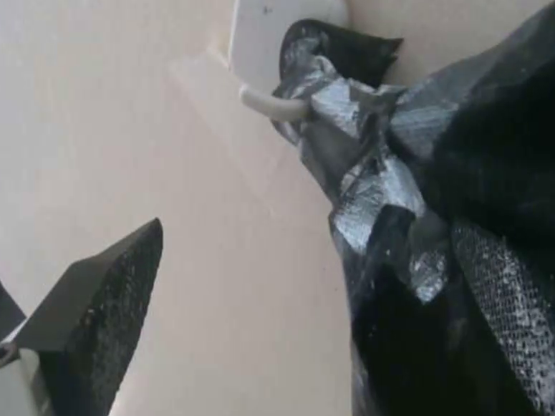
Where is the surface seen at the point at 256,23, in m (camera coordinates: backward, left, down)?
(-0.155, 0.010, -0.061)

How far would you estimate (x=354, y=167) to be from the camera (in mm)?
124

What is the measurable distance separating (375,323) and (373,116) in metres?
0.051

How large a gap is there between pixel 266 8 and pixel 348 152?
6.2 cm

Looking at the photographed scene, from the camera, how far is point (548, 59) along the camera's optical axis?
8.5 centimetres

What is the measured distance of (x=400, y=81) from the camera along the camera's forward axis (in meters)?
0.138

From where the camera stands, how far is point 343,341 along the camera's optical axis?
23.5 centimetres

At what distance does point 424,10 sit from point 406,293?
0.244 feet

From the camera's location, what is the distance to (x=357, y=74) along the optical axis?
0.136 m

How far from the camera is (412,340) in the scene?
11.1 cm

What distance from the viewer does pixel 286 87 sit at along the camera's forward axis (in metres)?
0.141

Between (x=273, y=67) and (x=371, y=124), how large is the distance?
0.062m

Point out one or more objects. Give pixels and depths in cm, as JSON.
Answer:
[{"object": "wall hook", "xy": [268, 103], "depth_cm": 13.2}]

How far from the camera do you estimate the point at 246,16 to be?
0.511 ft

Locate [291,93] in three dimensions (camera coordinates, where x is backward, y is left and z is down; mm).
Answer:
(-138, -5, -34)
